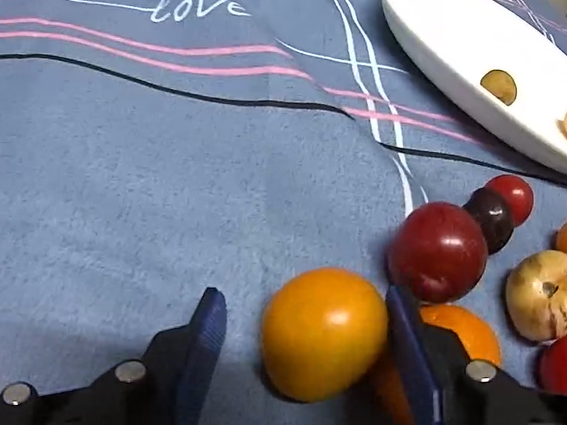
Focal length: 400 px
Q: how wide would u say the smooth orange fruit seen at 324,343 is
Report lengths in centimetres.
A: around 3.6 cm
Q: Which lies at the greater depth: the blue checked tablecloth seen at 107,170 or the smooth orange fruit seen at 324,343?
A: the blue checked tablecloth
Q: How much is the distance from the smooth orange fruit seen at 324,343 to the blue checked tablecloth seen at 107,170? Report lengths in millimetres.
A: around 106 mm
